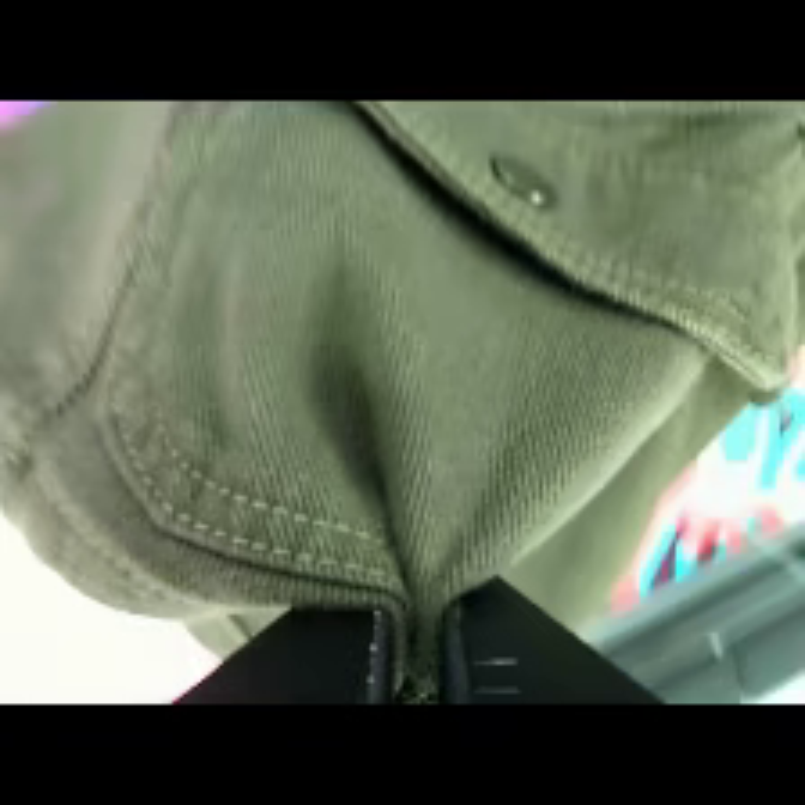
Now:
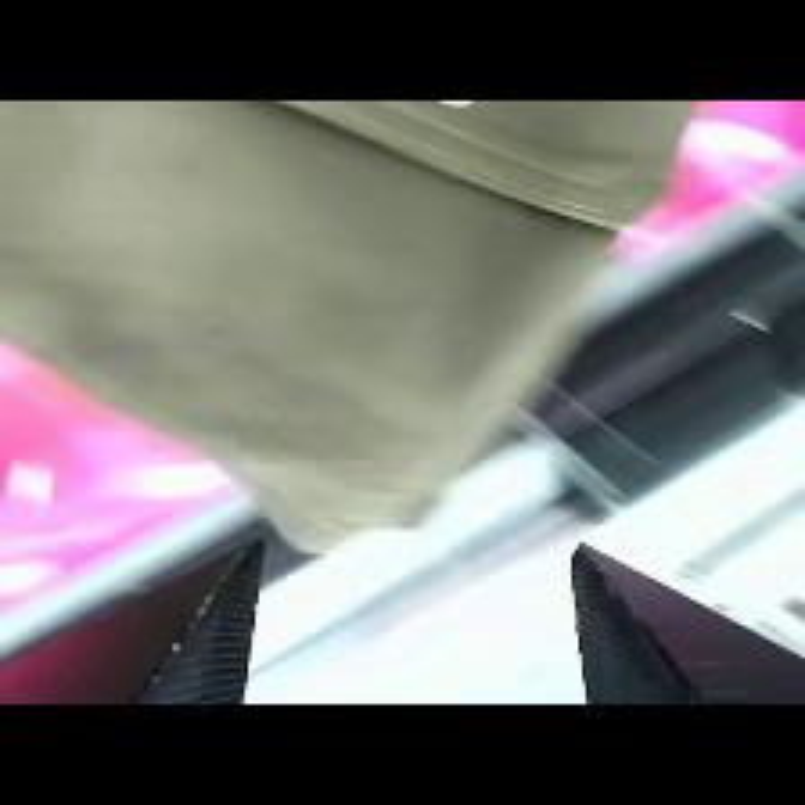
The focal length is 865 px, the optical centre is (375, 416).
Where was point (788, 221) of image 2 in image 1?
[749, 574]
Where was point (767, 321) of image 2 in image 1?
[732, 644]
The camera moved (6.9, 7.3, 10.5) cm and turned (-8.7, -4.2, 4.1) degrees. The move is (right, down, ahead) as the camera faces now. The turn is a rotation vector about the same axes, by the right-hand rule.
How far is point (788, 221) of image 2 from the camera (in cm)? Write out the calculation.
In image 1: (749, 574)
Lens distortion: small
With the camera's turn undone = (749, 574) rotated by (8.7, 4.2, -4.1) degrees = (827, 414)
Disparity in y = 414 − 221 = 193 px
Pixels from centre = 414 − 416 = -2 px
Depth = (focal length × move down − pixels from centre × move ahead) ÷ disparity = (865 × 7.3 − (-2) × 10.5) ÷ 193 = (6314.5 − (-21)) ÷ 193 = 6335.5 ÷ 193 = 32.8 cm
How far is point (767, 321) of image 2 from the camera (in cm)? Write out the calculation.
In image 1: (732, 644)
Lens distortion: small
With the camera's turn undone = (732, 644) rotated by (8.7, 4.2, -4.1) degrees = (809, 485)
Disparity in y = 485 − 321 = 164 px
Pixels from centre = 485 − 416 = 69 px
Depth = (focal length × move down − pixels from centre × move ahead) ÷ disparity = (865 × 7.3 − 69 × 10.5) ÷ 164 = (6314.5 − 724.5) ÷ 164 = 5590 ÷ 164 = 34.1 cm
